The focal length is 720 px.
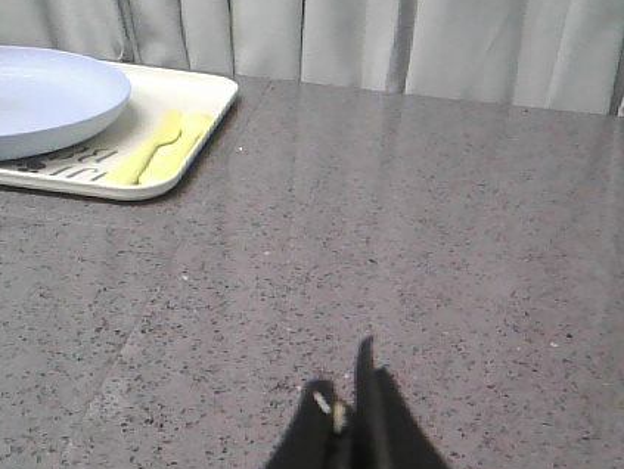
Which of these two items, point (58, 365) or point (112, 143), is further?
point (112, 143)

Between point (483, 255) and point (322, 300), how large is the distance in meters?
0.125

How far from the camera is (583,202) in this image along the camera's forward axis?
0.567 metres

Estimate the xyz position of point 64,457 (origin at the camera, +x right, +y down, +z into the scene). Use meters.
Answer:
(-0.102, 0.092, 0.306)

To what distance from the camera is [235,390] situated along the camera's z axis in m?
0.349

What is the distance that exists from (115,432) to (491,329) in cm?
20.9

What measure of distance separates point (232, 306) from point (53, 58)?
407mm

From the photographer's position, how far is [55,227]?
1.530 ft

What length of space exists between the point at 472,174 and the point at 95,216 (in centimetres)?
30.0

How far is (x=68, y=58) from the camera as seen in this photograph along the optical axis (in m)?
0.691

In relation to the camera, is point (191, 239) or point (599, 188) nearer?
point (191, 239)

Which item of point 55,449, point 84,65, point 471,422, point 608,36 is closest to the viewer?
point 55,449

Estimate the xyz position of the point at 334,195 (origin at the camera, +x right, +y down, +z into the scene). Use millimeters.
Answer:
(17, -29, 542)

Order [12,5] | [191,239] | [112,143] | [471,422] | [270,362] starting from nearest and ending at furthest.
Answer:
1. [471,422]
2. [270,362]
3. [191,239]
4. [112,143]
5. [12,5]

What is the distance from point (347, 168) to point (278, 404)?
0.930 feet

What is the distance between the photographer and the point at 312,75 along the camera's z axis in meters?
0.778

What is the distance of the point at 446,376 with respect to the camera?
36.9 centimetres

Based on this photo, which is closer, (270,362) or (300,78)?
(270,362)

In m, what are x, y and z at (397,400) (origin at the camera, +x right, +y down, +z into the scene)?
(0.012, 0.024, 0.103)

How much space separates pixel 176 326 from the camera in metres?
0.387

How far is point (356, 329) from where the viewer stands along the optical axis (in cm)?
39.9

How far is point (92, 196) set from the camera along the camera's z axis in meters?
0.508

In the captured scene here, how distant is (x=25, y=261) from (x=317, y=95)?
0.395 m
